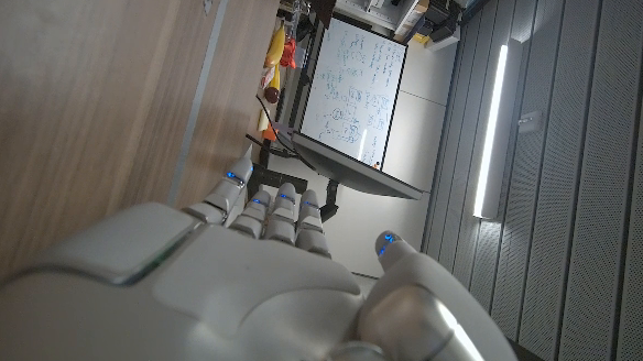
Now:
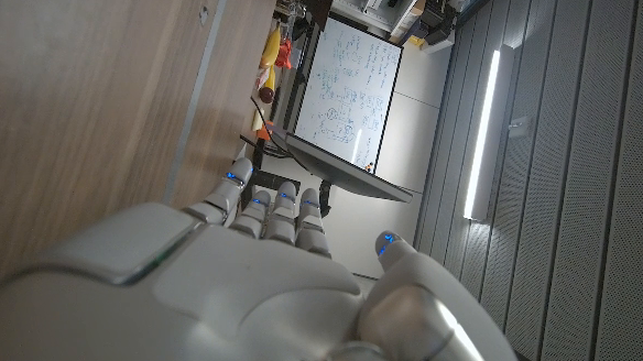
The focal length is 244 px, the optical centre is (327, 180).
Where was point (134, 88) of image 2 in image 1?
[136, 76]
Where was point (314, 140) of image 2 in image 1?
[320, 139]
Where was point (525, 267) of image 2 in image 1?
[539, 266]
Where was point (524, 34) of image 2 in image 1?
[532, 27]
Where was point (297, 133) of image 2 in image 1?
[303, 132]
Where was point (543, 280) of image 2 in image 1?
[558, 279]
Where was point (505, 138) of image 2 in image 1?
[515, 133]
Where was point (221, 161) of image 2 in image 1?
[227, 160]
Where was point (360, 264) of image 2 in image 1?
[368, 265]
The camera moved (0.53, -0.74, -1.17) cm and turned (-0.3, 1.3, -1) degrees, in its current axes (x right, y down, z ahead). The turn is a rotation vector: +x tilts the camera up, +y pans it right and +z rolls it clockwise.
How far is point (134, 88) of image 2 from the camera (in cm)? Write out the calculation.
In image 1: (136, 76)
Lens distortion: small, but non-square pixels can throw off triangulation
Estimated depth ≈ 16.9 cm
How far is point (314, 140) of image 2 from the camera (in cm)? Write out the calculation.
In image 1: (320, 139)
Lens distortion: small
With the camera's turn undone = (320, 139) rotated by (0.3, -1.3, 1) degrees = (315, 137)
Parallax in y = 137 - 140 = -3 px, too small to triangulate
Estimated depth ≈ 207.4 cm
